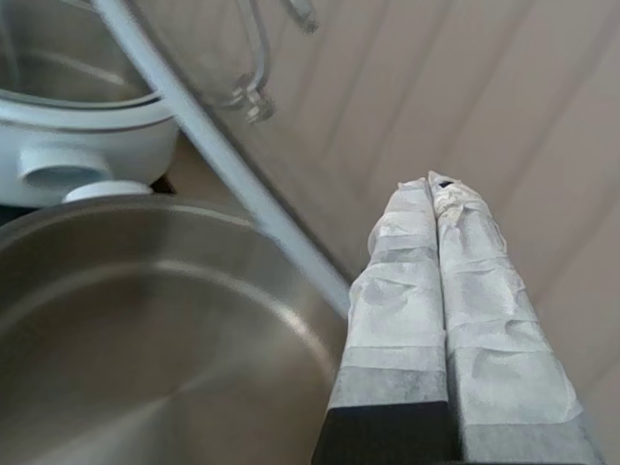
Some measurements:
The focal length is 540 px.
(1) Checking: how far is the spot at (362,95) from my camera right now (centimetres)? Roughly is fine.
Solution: 58cm
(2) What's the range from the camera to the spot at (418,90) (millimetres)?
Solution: 509mm
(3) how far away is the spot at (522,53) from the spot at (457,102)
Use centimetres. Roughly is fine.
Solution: 8cm
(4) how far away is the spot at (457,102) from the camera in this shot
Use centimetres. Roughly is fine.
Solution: 48cm
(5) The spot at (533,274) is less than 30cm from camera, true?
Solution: nope
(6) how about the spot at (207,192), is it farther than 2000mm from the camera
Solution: nope
